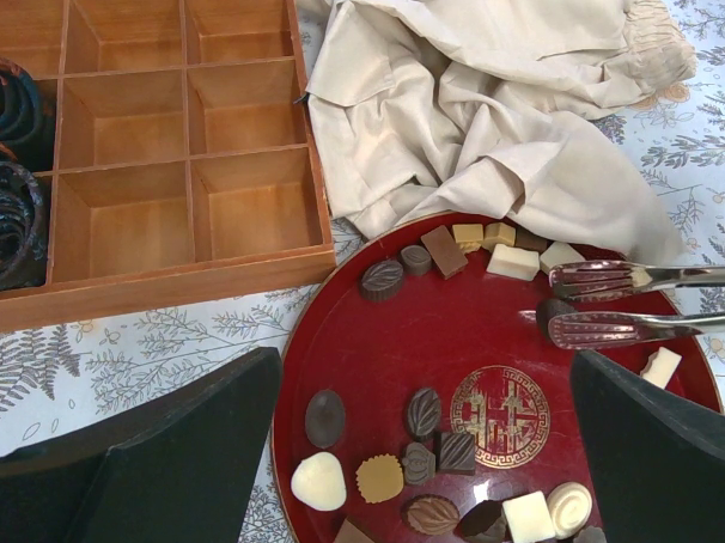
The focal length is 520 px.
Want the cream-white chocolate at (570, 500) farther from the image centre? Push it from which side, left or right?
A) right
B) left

B) left

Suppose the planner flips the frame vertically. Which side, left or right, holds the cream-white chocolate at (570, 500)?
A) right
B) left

A) right

